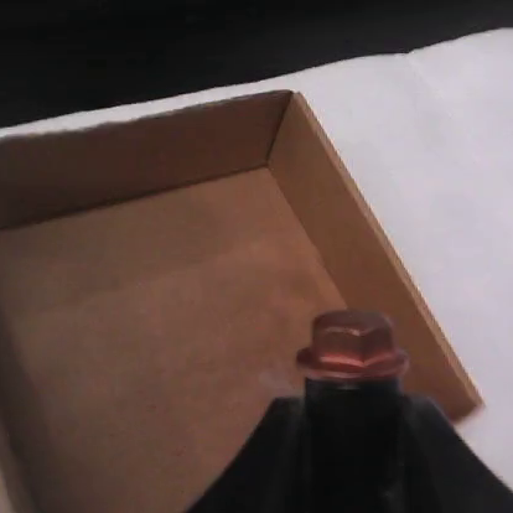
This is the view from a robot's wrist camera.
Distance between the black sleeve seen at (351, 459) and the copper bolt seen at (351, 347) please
1.9 centimeters
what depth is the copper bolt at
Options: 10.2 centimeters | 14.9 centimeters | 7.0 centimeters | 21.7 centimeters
10.2 centimeters
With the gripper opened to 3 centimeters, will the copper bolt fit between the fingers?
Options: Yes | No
Yes
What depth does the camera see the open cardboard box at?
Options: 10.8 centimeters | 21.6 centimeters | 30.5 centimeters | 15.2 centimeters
21.6 centimeters
